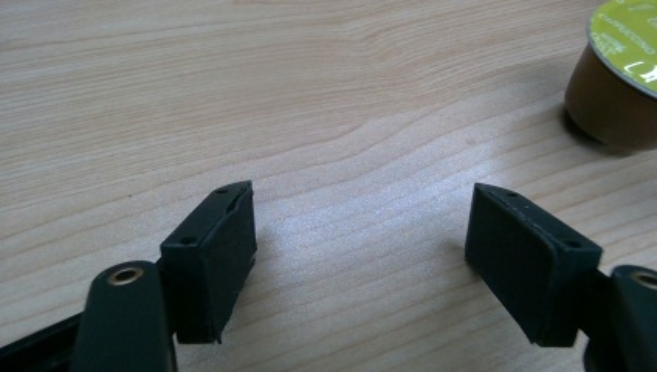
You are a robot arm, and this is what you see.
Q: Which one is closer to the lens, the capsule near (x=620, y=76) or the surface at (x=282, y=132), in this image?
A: The capsule near (x=620, y=76)
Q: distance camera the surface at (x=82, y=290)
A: Roughly 102 millimeters
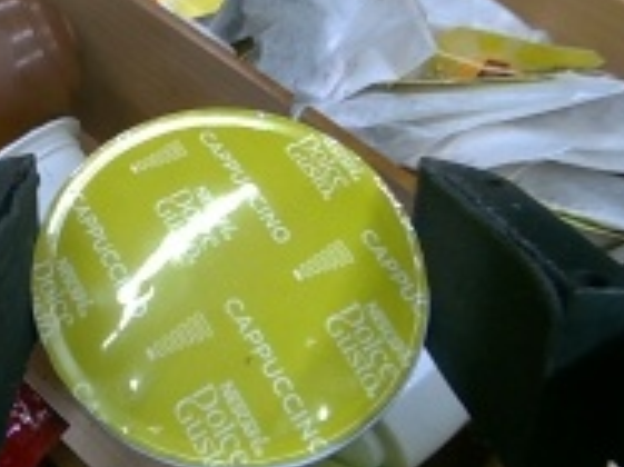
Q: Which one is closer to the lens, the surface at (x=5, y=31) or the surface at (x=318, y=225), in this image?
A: The surface at (x=318, y=225)
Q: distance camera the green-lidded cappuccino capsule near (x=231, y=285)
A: Roughly 85 millimeters
